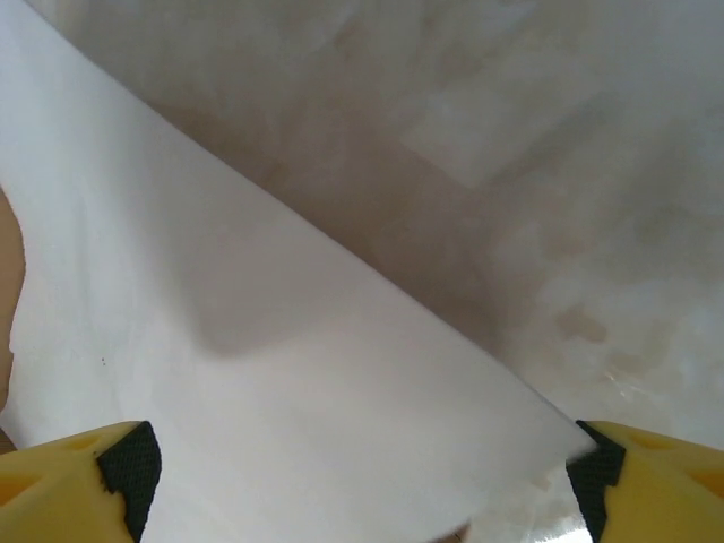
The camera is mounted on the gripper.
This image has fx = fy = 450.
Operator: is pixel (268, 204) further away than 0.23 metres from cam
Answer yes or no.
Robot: No.
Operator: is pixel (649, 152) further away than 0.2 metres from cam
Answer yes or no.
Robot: No.
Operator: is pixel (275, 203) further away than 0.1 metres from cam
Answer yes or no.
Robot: Yes.
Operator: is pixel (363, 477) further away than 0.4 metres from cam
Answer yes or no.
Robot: No.
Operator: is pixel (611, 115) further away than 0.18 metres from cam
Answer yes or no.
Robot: No.
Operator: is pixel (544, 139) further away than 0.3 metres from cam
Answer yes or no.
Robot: No.
